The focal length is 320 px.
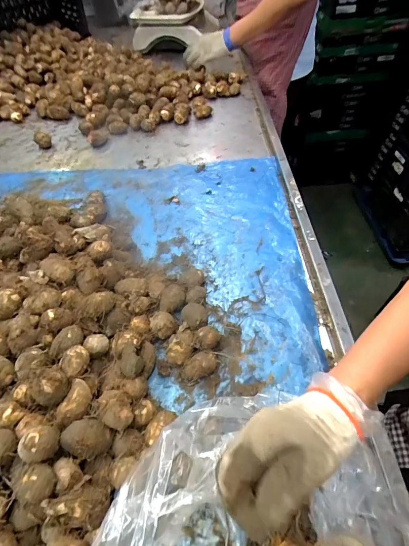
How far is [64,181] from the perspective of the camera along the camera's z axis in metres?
0.778

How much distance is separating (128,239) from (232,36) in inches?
27.69

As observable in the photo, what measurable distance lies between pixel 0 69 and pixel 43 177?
1.846 feet

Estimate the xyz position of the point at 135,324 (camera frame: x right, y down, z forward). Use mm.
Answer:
(-107, 81, 499)

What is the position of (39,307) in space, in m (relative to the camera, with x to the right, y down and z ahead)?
(-0.235, 0.049, 0.458)

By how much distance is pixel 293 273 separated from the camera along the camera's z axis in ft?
1.898

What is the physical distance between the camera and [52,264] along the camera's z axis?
504mm

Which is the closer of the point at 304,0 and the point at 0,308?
the point at 0,308

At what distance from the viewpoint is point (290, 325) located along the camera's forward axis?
0.516m

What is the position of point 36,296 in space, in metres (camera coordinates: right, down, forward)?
(-0.240, 0.033, 0.460)

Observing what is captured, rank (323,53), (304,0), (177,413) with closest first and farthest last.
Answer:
1. (177,413)
2. (304,0)
3. (323,53)

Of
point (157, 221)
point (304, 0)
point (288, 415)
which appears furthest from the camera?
point (304, 0)

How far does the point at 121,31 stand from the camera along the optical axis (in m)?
1.188

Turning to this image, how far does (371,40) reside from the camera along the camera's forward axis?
115.6 cm

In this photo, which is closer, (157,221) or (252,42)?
(157,221)

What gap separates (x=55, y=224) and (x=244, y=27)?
74.1cm

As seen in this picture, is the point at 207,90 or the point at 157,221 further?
the point at 207,90

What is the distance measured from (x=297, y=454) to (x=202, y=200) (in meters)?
0.554

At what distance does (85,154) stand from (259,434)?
2.633 feet

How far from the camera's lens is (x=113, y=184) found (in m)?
0.737

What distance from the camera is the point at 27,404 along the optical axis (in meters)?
0.395

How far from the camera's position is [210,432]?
0.403 m

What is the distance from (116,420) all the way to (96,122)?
31.33 inches
